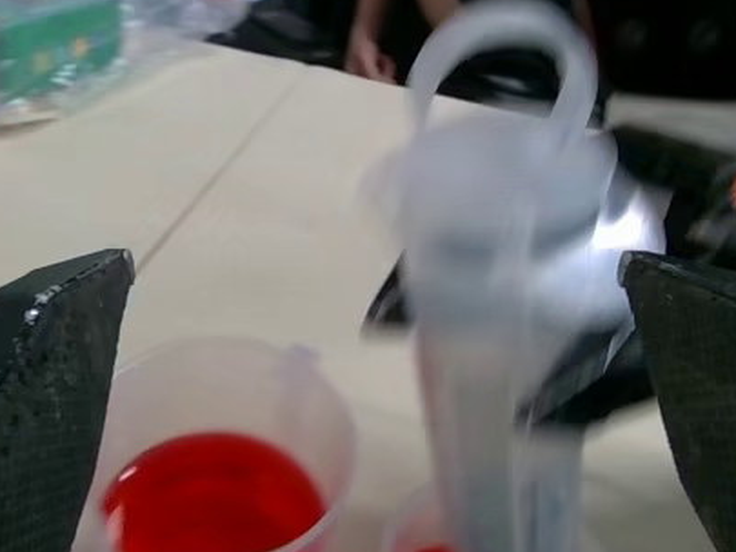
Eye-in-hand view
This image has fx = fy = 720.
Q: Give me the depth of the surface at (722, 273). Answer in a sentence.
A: The surface at (722, 273) sits 90 mm from the camera.
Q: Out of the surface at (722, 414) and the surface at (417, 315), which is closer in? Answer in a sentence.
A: The surface at (722, 414) and the surface at (417, 315) differ in depth, and the closer of them is the surface at (722, 414).
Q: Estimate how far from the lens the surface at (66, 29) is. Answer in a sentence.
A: From the viewpoint of this photo, the surface at (66, 29) is 568 mm away.
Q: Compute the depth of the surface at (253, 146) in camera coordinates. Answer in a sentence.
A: The camera sees the surface at (253, 146) at a depth of 590 mm.
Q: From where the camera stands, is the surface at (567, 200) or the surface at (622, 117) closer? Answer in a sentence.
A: From the camera's viewpoint, the closer of the surface at (567, 200) and the surface at (622, 117) is the surface at (567, 200).
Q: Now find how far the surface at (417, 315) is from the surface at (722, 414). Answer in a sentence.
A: The surface at (417, 315) lies at a distance from the surface at (722, 414) of about 55 mm.
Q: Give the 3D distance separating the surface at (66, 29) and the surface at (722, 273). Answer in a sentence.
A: Taking depth into account, the surface at (66, 29) and the surface at (722, 273) are 597 mm apart.
